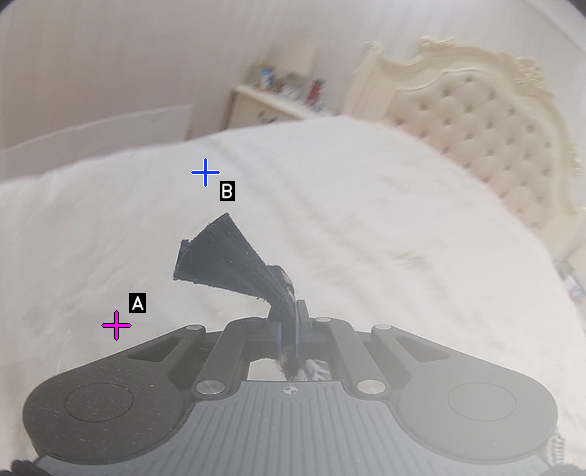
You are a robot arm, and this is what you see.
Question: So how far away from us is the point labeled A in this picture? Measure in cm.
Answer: Around 19.0cm.

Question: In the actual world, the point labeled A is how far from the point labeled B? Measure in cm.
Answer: Around 27.0cm.

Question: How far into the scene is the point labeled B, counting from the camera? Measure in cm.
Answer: Around 39.0cm.

